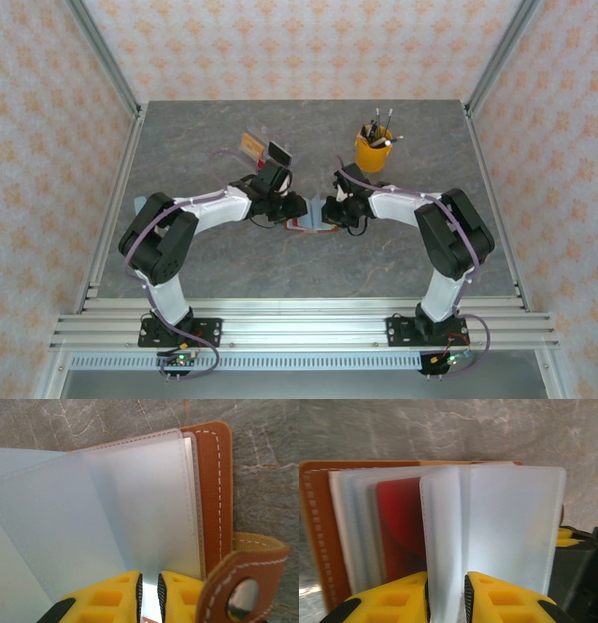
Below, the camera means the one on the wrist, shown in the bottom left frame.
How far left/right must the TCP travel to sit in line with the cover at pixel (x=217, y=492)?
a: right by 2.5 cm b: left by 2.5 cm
a

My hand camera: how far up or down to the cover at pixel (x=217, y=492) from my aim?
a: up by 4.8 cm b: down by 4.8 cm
a

